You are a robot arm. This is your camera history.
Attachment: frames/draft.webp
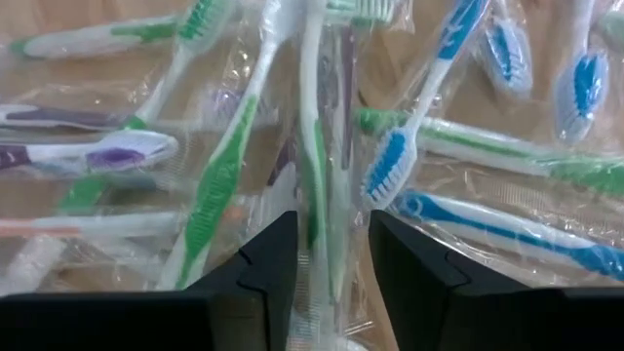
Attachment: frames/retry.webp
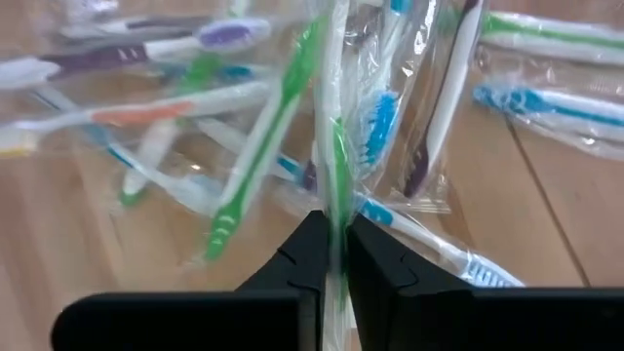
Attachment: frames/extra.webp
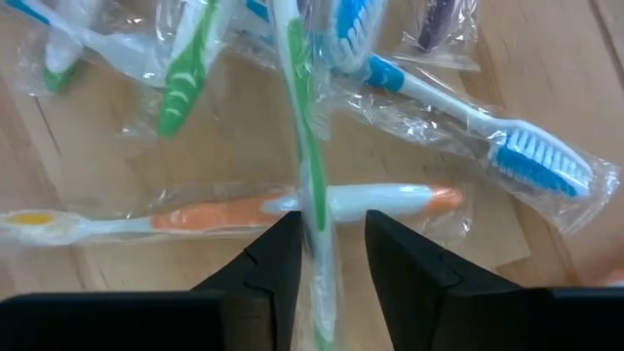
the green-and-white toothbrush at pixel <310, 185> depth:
10.7 cm
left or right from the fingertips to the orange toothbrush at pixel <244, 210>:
left
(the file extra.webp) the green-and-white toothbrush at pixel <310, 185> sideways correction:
left by 1.1 cm
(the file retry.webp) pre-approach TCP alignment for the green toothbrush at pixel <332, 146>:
left by 0.2 cm, then up by 2.1 cm
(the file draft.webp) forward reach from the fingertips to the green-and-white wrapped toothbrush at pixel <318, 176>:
0.8 cm
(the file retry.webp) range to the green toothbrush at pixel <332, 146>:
12.8 cm
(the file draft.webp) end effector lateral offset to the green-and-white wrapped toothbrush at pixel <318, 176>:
left by 0.8 cm
